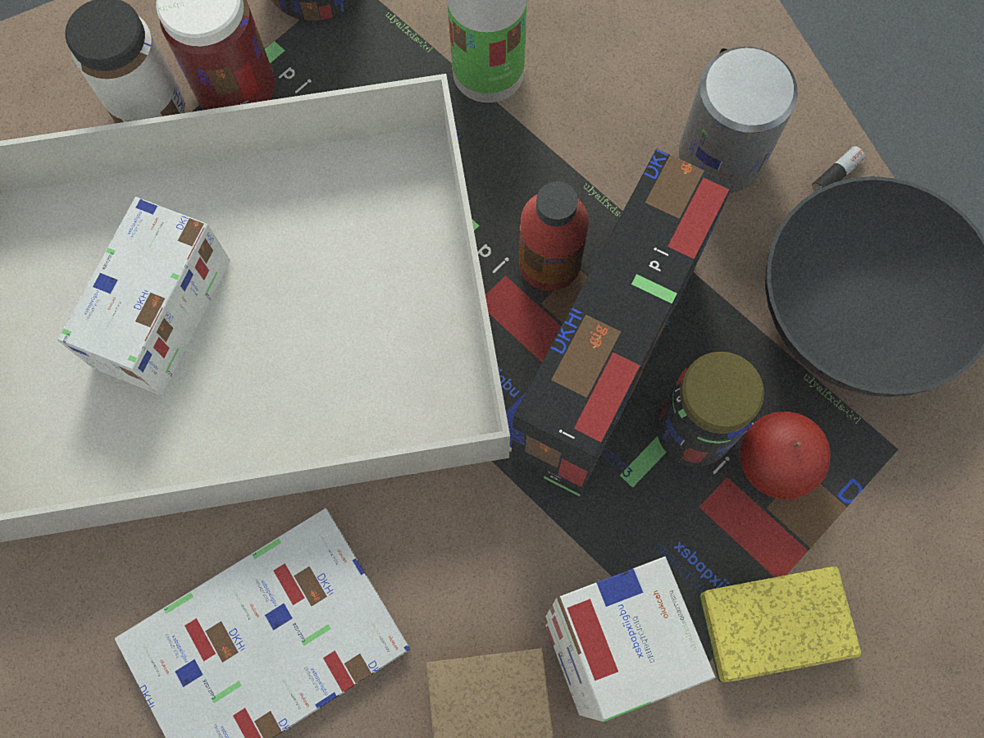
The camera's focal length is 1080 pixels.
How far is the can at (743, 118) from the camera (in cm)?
82.5
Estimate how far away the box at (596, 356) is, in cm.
78.8
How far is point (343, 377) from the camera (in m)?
0.867
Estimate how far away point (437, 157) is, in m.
0.922
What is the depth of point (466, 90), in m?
0.934
